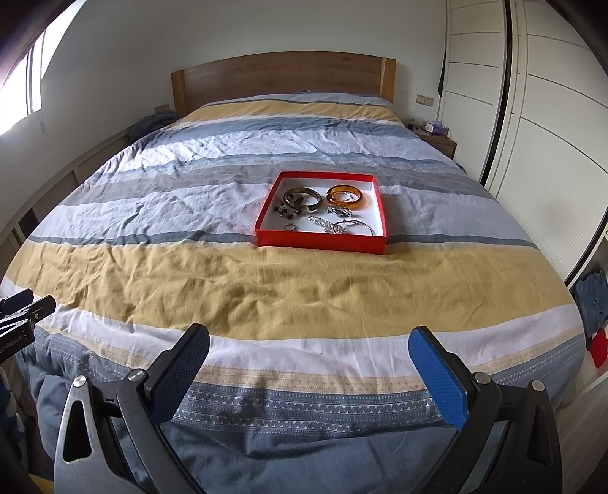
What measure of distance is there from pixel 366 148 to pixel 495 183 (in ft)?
3.51

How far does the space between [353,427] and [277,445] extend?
0.253ft

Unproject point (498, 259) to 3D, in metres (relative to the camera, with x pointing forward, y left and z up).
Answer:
(0.345, -0.366, -0.001)

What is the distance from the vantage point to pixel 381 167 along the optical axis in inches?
24.02

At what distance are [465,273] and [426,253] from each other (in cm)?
7.6

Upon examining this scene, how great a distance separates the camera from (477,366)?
0.21 meters

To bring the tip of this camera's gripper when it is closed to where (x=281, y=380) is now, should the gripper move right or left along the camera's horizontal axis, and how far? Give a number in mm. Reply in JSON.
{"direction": "left", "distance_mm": 29}

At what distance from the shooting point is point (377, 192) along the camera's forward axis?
43.0 centimetres

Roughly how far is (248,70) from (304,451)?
82.85 inches

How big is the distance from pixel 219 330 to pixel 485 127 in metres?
1.82

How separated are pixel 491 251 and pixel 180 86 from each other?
2.29 m

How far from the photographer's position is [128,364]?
20.2 cm

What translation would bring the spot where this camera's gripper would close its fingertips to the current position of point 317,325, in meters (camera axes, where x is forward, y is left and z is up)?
(0.140, -0.008, -0.042)

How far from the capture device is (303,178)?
1.630 feet

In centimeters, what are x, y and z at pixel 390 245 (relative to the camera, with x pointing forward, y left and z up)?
(36.8, -13.3, 2.2)

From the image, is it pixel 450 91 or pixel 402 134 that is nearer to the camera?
pixel 402 134

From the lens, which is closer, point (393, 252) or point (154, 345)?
point (154, 345)

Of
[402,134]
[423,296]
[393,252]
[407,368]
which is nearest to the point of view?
[407,368]

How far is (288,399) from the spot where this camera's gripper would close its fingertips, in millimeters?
126

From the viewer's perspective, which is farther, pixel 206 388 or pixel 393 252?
pixel 393 252

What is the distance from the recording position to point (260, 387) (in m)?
0.21

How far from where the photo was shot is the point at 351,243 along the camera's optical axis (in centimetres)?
35.1

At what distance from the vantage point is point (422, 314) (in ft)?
0.90

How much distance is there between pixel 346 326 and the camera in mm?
267

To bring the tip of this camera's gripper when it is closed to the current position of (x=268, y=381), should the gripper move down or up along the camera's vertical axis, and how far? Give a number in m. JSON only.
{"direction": "down", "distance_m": 0.086}

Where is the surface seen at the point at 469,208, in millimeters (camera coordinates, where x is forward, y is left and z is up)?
(473, -397, 126)

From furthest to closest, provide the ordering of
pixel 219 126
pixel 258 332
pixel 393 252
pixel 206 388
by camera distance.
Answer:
pixel 219 126, pixel 393 252, pixel 258 332, pixel 206 388
